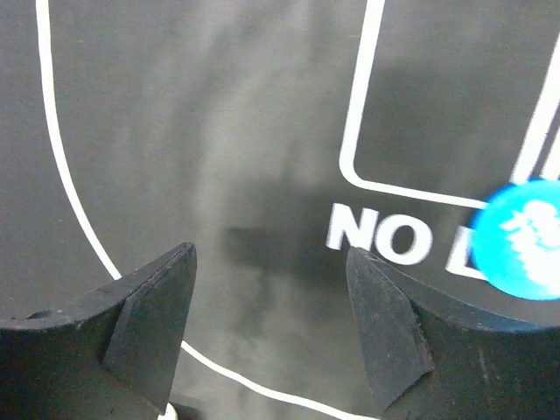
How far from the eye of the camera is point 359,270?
129 mm

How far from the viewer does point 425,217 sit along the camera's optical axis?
0.148 meters

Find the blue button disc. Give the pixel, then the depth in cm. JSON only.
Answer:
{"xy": [521, 240], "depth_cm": 14.0}

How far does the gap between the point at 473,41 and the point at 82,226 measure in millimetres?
207

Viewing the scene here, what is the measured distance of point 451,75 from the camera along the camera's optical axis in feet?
0.433

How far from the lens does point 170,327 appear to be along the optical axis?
0.376ft

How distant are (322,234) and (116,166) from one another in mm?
110

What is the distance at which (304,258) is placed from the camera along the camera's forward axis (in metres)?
0.166

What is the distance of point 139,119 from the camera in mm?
167

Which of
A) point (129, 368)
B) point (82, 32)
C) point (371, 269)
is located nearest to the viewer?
point (129, 368)

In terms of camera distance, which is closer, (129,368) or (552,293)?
(129,368)

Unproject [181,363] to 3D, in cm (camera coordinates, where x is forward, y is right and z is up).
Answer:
(20.2, -5.7, -9.1)

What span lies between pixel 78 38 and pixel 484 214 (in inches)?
7.88

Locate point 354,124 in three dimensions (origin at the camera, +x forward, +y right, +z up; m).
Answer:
(0.145, 0.032, 0.035)

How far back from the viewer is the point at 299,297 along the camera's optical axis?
0.173 meters

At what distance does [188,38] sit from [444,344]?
0.151m

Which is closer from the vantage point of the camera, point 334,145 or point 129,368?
point 129,368

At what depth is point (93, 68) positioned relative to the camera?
0.542 ft
